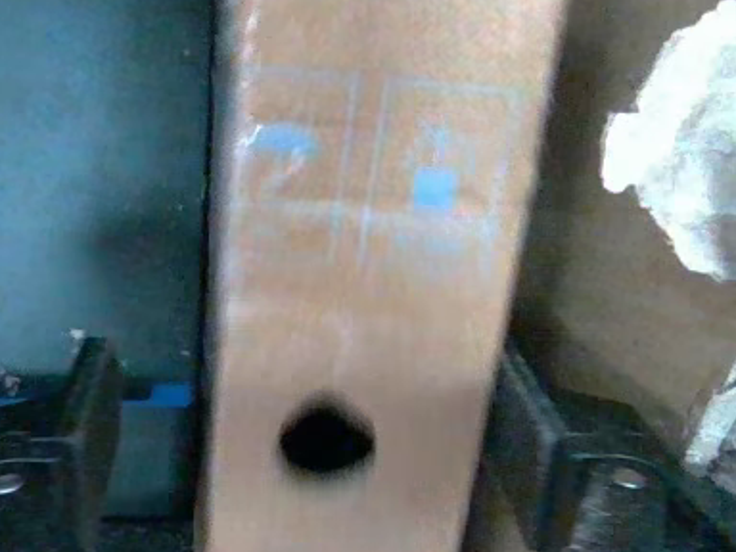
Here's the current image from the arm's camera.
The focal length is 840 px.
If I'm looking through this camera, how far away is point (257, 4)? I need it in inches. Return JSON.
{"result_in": 4.4}
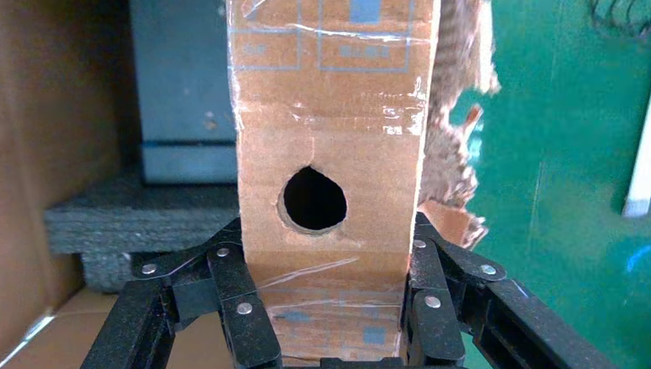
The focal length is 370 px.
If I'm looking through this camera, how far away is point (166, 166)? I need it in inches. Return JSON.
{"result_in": 14.0}
